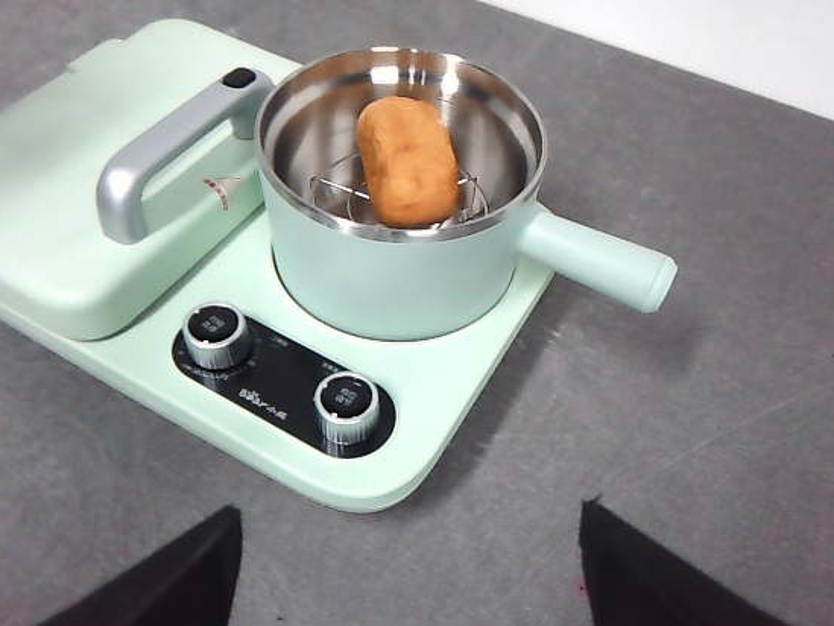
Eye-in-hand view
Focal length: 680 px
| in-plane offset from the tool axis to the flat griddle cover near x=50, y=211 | Left by 20 cm / up by 1 cm. |
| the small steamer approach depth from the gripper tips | 23 cm. |
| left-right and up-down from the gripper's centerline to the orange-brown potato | Left by 0 cm / up by 4 cm. |
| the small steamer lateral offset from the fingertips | Left by 1 cm. |
